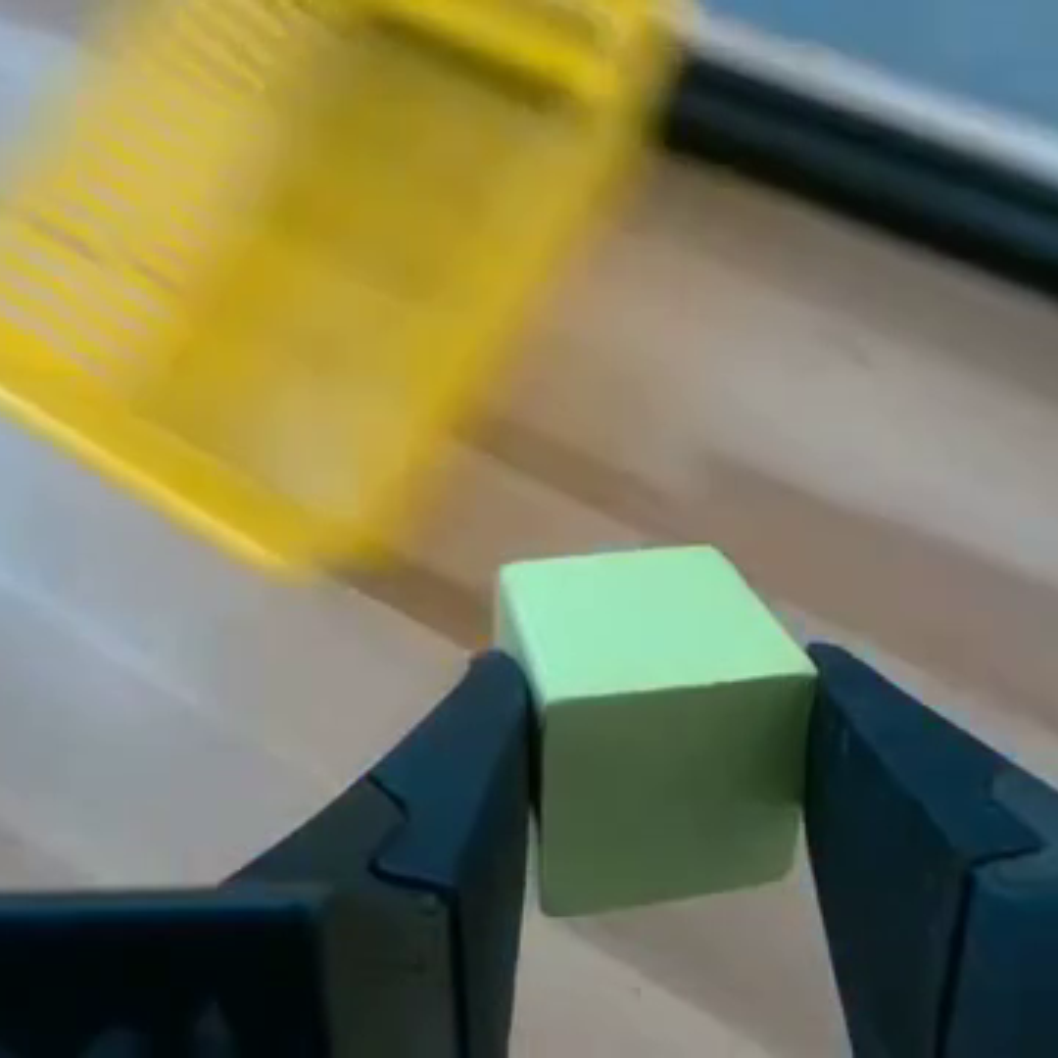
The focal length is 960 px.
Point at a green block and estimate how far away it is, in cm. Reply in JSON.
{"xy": [653, 648], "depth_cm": 10.0}
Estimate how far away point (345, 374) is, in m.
0.25
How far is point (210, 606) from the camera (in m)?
0.24
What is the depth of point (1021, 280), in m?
0.24
